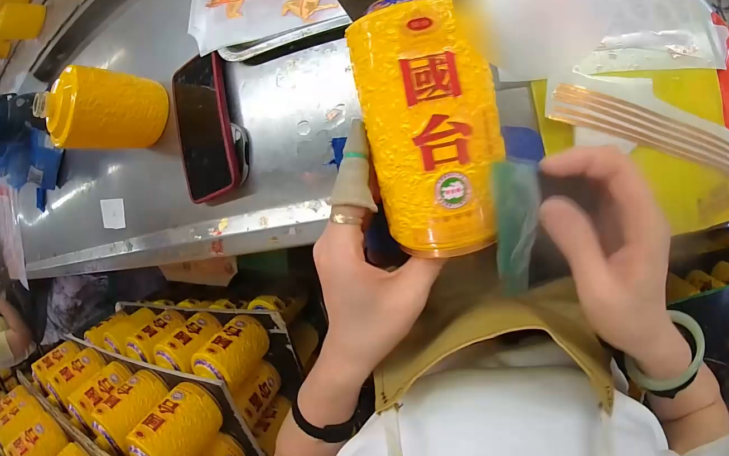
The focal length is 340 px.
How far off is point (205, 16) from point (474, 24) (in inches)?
12.12

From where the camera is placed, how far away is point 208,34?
32.3 centimetres

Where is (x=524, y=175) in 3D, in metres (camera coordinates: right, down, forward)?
(0.084, -0.028, 0.166)

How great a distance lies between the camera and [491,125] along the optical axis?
0.184 meters

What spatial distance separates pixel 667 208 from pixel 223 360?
631 millimetres

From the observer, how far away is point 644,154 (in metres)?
0.240

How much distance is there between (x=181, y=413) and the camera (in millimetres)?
369

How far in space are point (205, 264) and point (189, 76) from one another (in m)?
0.465

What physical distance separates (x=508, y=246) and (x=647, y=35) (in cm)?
28.4

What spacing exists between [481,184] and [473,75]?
0.062 meters

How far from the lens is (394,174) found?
199mm

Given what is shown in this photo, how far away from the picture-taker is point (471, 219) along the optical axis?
0.191 m

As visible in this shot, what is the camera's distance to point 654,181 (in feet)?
0.793

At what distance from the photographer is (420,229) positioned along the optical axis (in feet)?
0.666

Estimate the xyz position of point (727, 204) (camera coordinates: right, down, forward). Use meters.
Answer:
(0.396, -0.020, 0.217)

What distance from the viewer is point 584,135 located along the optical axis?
9.93 inches

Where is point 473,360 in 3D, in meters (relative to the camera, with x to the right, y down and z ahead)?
(0.093, 0.120, 0.278)
